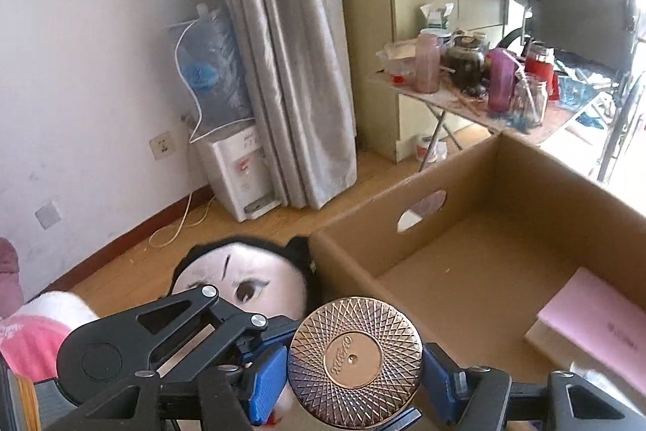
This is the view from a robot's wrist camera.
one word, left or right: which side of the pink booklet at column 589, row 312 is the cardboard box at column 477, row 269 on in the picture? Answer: left
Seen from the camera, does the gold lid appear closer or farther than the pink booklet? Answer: closer
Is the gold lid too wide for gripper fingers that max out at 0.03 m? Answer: yes
